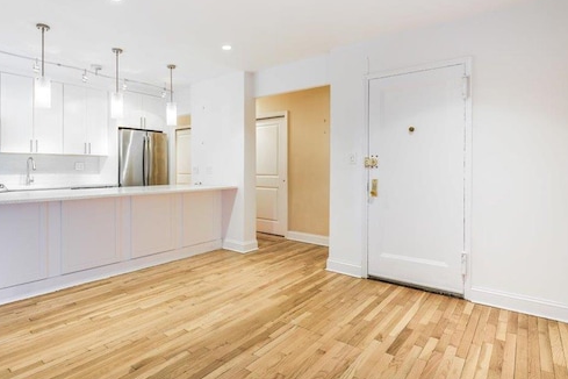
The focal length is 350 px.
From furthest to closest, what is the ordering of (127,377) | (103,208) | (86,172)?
1. (86,172)
2. (103,208)
3. (127,377)

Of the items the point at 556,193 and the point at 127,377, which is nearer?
the point at 127,377

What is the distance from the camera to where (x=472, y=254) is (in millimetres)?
3125

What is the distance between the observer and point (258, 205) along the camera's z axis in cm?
597

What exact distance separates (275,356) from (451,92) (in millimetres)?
2562

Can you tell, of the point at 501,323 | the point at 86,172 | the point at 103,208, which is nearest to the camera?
the point at 501,323

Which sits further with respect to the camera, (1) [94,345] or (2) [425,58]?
(2) [425,58]

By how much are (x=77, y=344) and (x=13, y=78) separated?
3896mm

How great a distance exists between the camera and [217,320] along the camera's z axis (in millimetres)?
2564

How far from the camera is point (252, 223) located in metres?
4.76

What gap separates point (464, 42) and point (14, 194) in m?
4.19

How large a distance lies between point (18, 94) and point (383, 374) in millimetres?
5150

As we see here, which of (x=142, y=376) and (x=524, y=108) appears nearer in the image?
(x=142, y=376)

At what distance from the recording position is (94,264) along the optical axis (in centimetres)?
331

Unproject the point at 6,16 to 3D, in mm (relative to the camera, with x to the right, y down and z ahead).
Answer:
(-2357, -1463, 2624)

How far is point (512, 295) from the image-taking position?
298 cm

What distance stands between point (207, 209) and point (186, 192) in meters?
0.57

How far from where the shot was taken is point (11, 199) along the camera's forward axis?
2482mm

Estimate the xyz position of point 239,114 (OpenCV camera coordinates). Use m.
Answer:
(-0.61, -1.01, 4.56)

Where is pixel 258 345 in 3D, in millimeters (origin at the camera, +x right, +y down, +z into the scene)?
(-172, 979, 2239)

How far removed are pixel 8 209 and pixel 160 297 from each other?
1453 millimetres

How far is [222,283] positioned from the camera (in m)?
3.38

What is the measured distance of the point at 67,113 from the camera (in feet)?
15.4
